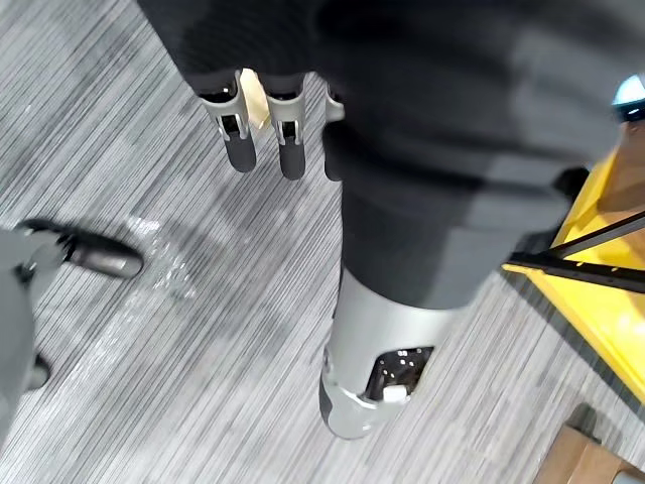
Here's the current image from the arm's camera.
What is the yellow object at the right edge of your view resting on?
The yellow object is on the grey streaked floor.
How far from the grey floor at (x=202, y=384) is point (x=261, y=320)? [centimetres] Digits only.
17.6
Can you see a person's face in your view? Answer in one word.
No
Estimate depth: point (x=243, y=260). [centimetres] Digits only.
63.1
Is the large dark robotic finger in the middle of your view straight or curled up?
Straight
